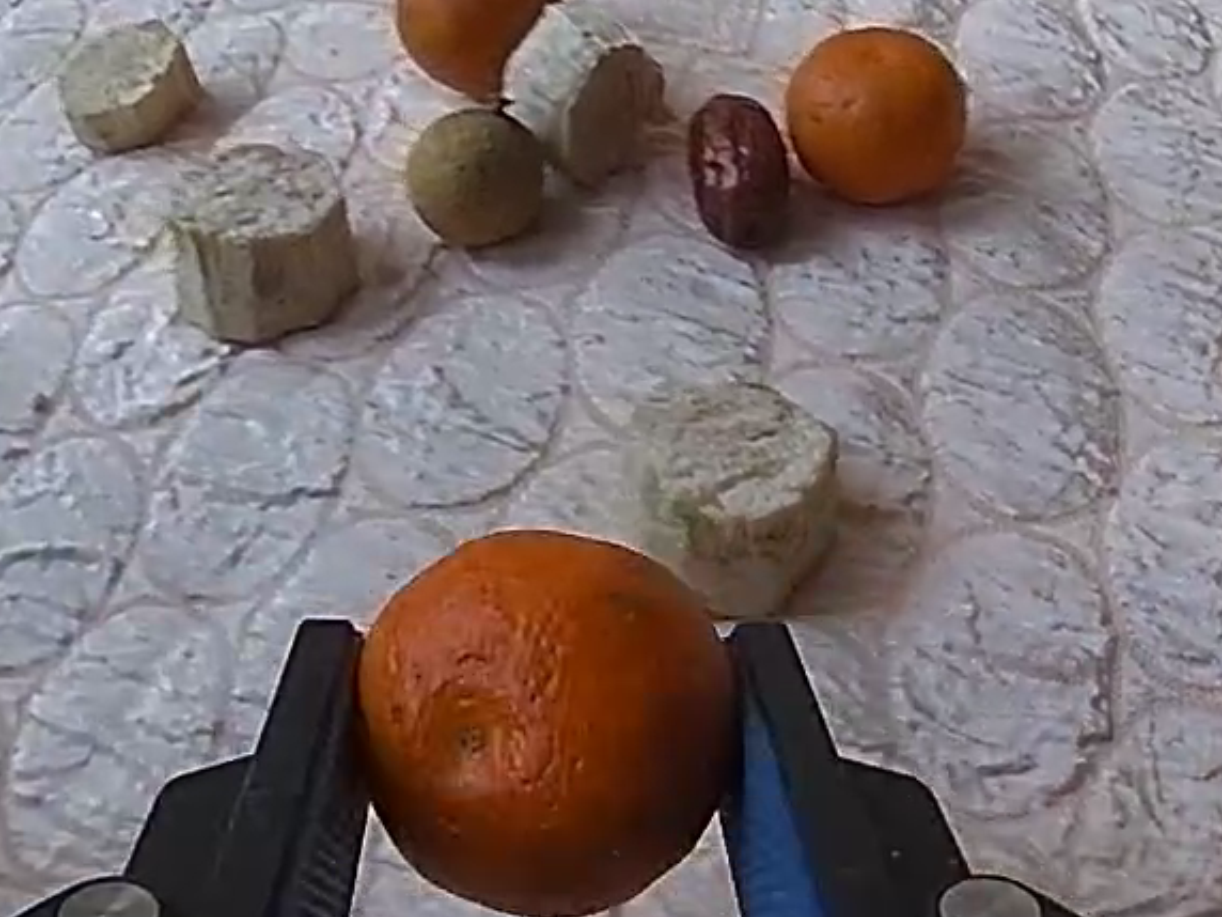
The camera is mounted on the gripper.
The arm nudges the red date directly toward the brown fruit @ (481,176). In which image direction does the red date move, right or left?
left
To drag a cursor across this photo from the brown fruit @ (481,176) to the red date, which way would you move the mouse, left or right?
right
